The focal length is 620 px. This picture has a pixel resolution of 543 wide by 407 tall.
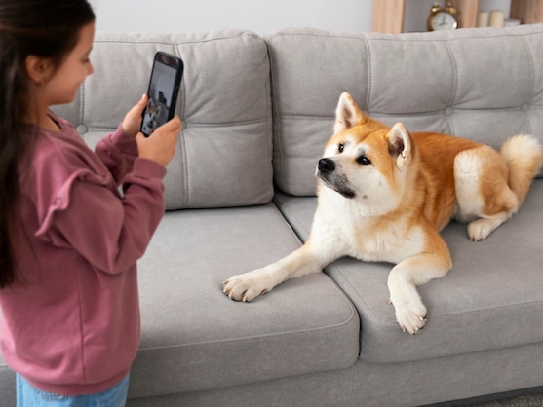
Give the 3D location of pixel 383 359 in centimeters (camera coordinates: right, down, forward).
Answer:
(27, 38, 151)

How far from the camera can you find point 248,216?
6.39 ft

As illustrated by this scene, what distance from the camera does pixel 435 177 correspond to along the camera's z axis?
72.5 inches

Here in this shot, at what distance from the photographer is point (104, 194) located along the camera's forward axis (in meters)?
0.90

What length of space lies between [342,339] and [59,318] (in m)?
0.71

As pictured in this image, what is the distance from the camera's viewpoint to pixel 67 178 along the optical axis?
0.86m

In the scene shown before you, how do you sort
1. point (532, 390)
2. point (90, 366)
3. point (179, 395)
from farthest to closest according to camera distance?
point (532, 390)
point (179, 395)
point (90, 366)

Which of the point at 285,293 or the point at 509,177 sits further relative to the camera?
the point at 509,177

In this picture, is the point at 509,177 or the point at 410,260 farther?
the point at 509,177

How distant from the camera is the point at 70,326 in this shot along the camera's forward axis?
0.98m

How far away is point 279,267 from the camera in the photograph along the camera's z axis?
157 cm

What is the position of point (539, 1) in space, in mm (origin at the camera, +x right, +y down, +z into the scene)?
(1253, -945, 2917)

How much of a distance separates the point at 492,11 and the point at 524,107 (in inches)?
36.7

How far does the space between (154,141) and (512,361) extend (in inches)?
47.8

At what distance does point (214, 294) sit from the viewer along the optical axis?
149 centimetres

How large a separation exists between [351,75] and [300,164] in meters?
0.33

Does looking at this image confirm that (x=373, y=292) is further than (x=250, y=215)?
No

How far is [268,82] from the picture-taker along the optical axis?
201cm

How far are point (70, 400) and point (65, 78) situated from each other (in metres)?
0.53

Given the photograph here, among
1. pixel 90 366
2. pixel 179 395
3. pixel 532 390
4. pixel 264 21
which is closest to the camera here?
pixel 90 366

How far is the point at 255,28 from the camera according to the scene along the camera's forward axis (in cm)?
274

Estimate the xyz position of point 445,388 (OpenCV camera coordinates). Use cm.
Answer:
(46, 50, 167)

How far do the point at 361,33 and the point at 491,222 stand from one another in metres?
0.78
